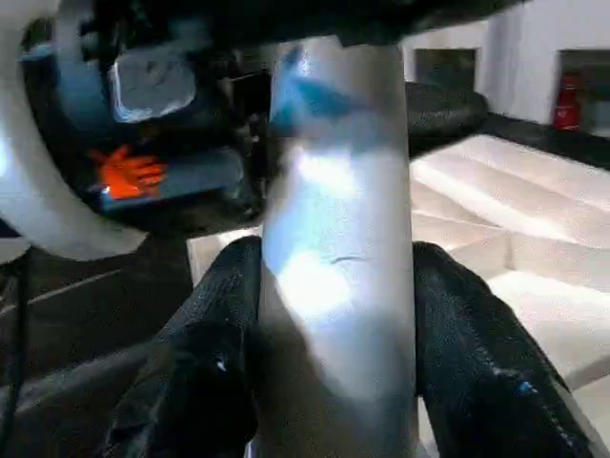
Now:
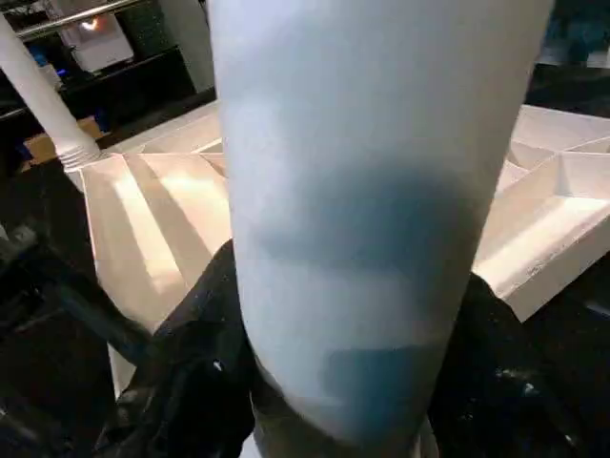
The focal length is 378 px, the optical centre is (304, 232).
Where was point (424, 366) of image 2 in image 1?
on the gripper
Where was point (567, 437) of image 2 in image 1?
on the gripper
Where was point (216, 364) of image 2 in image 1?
on the gripper
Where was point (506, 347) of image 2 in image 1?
on the gripper
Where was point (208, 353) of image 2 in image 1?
on the gripper
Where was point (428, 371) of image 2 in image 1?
on the gripper
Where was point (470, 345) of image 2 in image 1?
on the gripper
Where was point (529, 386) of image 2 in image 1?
on the gripper
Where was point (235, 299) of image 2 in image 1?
on the gripper
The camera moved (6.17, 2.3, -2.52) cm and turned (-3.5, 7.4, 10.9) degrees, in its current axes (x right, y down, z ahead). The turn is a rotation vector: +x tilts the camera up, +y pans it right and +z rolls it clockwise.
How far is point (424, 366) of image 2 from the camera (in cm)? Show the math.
Match in image 1: it moves with the camera, so can't triangulate
Depth by eye ~ 6.7 cm
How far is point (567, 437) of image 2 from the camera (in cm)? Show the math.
Match in image 1: it moves with the camera, so can't triangulate
Depth by eye ~ 5.4 cm
